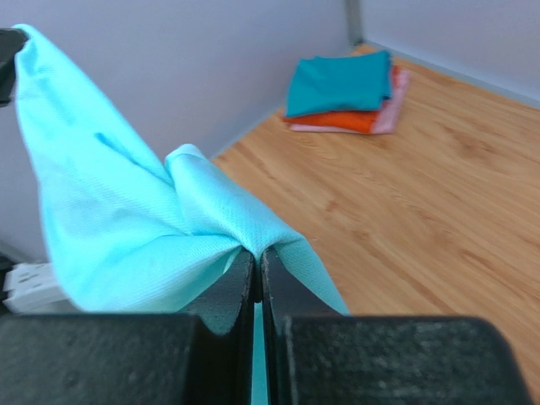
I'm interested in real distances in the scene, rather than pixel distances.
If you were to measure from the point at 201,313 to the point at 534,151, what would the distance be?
0.764m

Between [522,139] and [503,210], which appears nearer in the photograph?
[503,210]

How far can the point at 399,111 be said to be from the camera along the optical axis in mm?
790

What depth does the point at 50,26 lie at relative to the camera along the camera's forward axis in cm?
57.1

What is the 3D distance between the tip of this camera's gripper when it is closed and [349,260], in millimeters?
518

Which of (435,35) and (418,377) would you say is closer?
(418,377)

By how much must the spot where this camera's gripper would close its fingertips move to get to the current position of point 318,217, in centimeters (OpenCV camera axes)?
(9.7, 1.3, 55.7)

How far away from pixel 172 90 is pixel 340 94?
0.351 metres

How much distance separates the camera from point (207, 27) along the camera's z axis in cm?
73.3

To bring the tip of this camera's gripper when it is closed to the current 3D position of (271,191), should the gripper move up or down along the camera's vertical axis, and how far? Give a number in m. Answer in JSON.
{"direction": "up", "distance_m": 0.040}

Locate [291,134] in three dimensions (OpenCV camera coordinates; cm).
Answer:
(5.0, -15.9, 85.1)

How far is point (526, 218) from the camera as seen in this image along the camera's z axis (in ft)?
1.942

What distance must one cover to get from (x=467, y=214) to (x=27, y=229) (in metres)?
0.836

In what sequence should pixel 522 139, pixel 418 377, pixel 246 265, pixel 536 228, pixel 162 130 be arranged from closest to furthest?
pixel 418 377 → pixel 246 265 → pixel 536 228 → pixel 522 139 → pixel 162 130

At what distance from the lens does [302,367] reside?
1.22 inches

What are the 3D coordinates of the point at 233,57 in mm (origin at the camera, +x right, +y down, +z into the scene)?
(-83, -324, 804)

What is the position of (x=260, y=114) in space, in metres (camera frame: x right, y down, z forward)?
(-0.026, -0.225, 0.928)

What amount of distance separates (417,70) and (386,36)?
0.148m

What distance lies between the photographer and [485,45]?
73.5 cm

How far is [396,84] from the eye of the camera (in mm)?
804

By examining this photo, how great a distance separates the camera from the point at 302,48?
91.0 cm

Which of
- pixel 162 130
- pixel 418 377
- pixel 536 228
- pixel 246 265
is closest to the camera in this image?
pixel 418 377

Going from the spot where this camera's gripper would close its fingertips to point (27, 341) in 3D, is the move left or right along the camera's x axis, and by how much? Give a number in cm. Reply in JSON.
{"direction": "left", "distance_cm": 1.7}

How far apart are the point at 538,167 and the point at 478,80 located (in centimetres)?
25.0

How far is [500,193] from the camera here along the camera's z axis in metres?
0.629

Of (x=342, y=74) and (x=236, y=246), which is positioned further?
(x=342, y=74)

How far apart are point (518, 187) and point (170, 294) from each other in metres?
0.673
